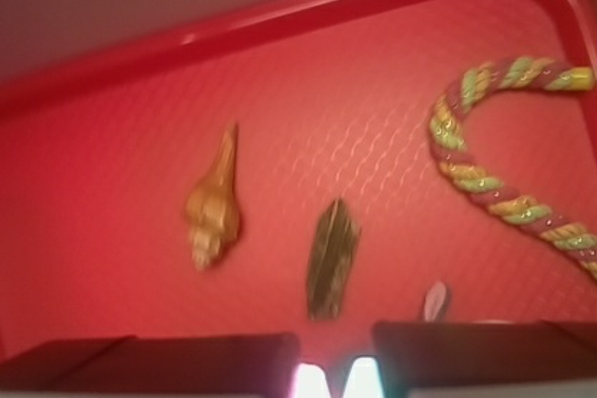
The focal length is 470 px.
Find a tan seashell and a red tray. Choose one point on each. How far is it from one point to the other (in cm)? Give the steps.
Tan seashell: at (211, 208), depth ≈ 25.3 cm
Red tray: at (68, 168), depth ≈ 28.8 cm
Difference in the image plane ≈ 10.1 cm
Depth difference = 28.8 − 25.3 = 3.5 cm
Distance = √(difference in the image plane² + depth difference²) = √(10.1² + 3.5²) = 10.7 cm
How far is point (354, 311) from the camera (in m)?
0.269
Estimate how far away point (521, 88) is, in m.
0.266
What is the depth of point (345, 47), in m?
0.275
